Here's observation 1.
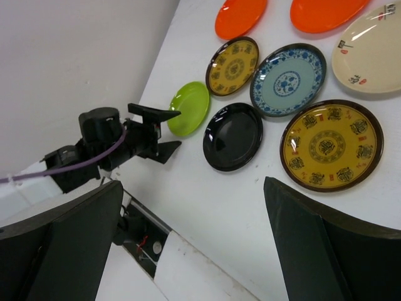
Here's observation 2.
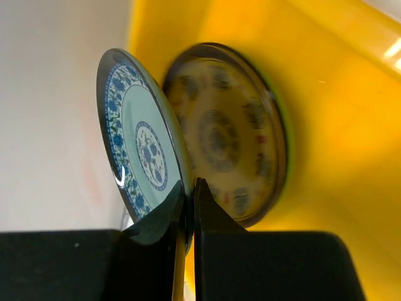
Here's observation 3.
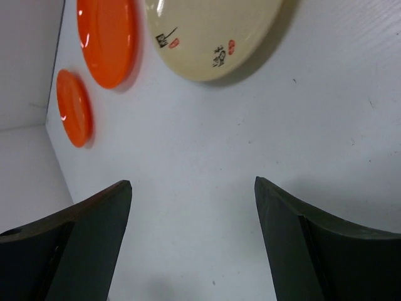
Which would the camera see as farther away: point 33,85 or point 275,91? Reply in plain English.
In this photo, of point 33,85 and point 275,91, the more distant one is point 33,85.
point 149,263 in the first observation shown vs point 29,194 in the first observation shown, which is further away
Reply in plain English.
Between point 149,263 in the first observation shown and point 29,194 in the first observation shown, the greater distance from the camera belongs to point 149,263 in the first observation shown.
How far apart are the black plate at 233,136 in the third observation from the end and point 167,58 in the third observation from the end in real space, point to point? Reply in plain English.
The Euclidean distance from the black plate at 233,136 in the third observation from the end to point 167,58 in the third observation from the end measures 16.3 in.
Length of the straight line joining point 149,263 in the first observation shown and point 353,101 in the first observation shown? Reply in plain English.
Point 149,263 in the first observation shown and point 353,101 in the first observation shown sit about 21.8 in from each other.
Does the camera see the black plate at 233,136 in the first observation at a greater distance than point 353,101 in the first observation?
yes
